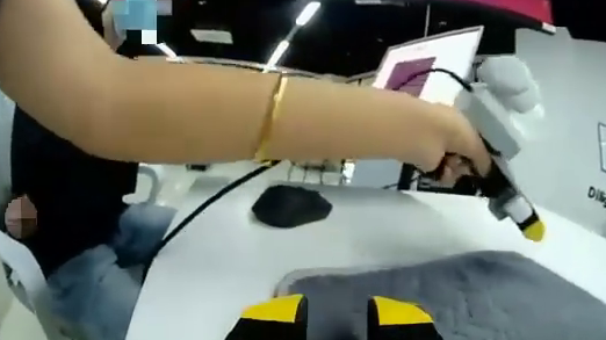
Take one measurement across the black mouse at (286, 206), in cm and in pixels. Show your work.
Physical size: about 9.1 cm
Endpoints: (255, 202), (329, 213)
Size in the image = sqrt((329 - 255)^2 + (213 - 202)^2) = 75 px
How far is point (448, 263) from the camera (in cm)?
23.3
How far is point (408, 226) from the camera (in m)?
0.328
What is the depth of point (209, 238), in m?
0.207
